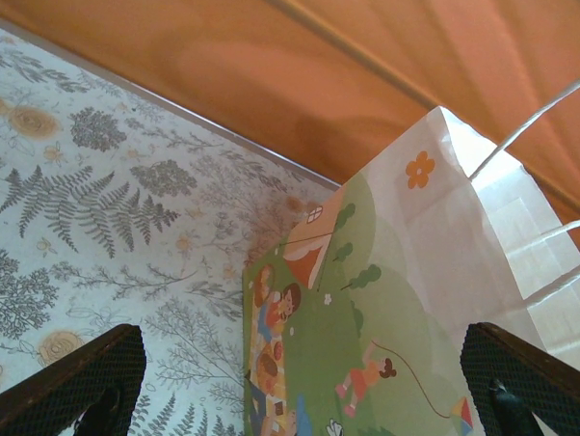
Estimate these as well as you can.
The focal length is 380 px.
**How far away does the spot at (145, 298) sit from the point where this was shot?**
around 13.7 inches

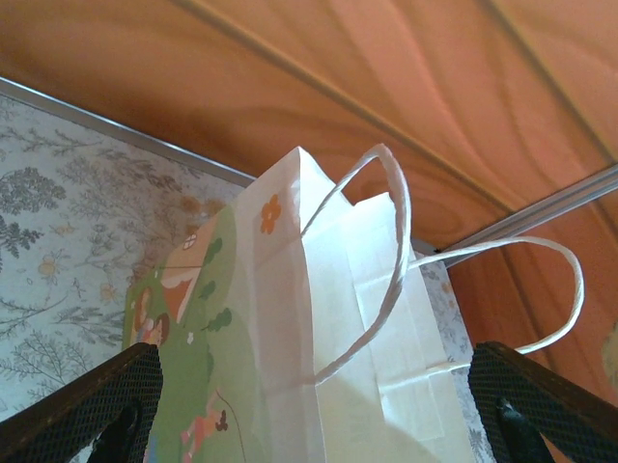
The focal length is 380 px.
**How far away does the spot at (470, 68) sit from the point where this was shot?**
around 20.2 inches

